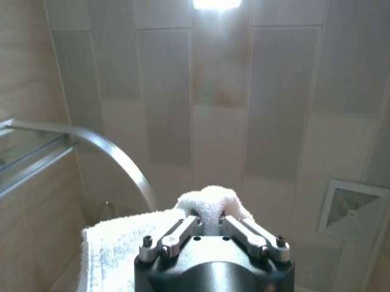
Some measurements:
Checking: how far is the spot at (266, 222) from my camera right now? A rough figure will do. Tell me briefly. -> Approximately 1220 millimeters.
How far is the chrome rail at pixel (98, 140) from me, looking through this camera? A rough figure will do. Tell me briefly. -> About 877 millimeters from the camera.
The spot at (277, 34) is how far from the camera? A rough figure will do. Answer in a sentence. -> Its depth is about 930 millimeters.
